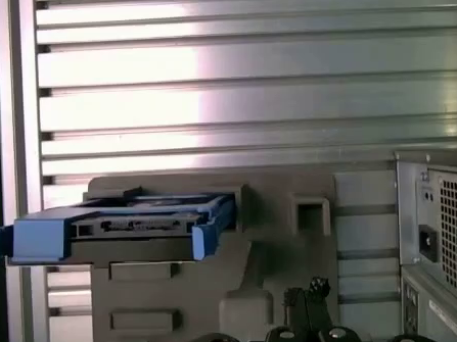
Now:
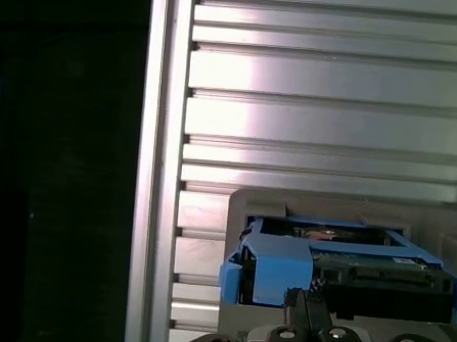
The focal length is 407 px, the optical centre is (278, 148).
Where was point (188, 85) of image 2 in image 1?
[39, 85]
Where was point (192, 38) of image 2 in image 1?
[38, 41]
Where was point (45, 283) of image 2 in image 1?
hidden
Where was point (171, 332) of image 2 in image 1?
[51, 319]
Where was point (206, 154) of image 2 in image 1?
[65, 148]
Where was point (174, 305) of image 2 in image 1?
[52, 294]
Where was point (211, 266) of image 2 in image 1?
hidden
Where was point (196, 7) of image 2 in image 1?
[38, 12]
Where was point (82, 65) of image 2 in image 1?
hidden
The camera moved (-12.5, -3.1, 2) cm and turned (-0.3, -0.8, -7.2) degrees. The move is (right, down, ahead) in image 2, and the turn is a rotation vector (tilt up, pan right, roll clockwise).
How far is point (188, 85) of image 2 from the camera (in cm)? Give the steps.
In image 1: (39, 85)
Lens distortion: small
Without the rotation = (39, 85) rotated by (0.3, 0.8, 7.2) degrees = (56, 54)
Parallax in x = 56 - 188 = -132 px
Pixels from centre = 56 - 278 = -222 px
Depth = (focal length * move right - pixels from centre * move ahead) / parallax = (407 * (-12.5) - (-222) * 2) / (-132) = (-5087.5 - (-444)) / (-132) = -4643.5 / (-132) = 35.2 cm
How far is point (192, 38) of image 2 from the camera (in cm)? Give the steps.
In image 1: (38, 41)
Lens distortion: small
Without the rotation = (38, 41) rotated by (0.3, 0.8, 7.2) degrees = (60, 11)
Parallax in x = 60 - 192 = -132 px
Pixels from centre = 60 - 278 = -218 px
Depth = (focal length * move right - pixels from centre * move ahead) / parallax = (407 * (-12.5) - (-218) * 2) / (-132) = (-5087.5 - (-436)) / (-132) = -4651.5 / (-132) = 35.2 cm
